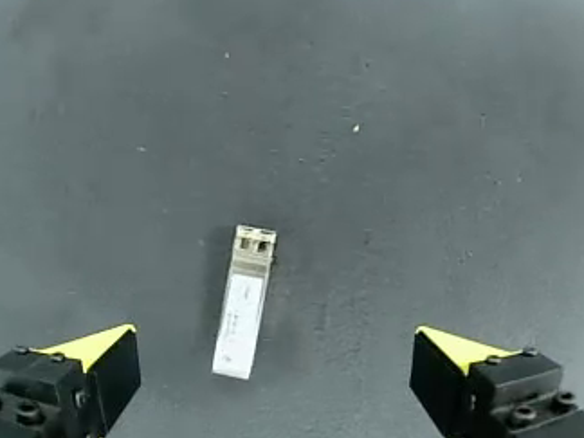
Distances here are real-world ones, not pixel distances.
How far off is the point at (x=63, y=47) from the point at (x=341, y=310)? Round it.
Answer:
17 cm
How far off is the point at (x=417, y=168) from the point at (x=13, y=45)? Round it.
Answer:
21 cm
How far off is the point at (x=273, y=63) from the point at (x=404, y=143)? Round it.
Answer:
6 cm
Camera distance of the point at (x=404, y=143)? Round it.
Answer:
15 cm
I'd like the distance from the camera to the point at (x=341, y=310). Round it.
Answer:
14 cm
Work out how far the point at (x=63, y=47) is from the camera's viewpoint. Round it.
Answer:
15 cm
How far does the camera sit from the point at (x=417, y=168)? Round it.
Answer:
14 cm
